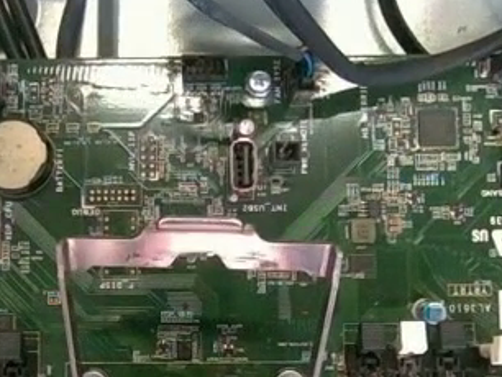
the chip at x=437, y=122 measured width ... 1.2cm
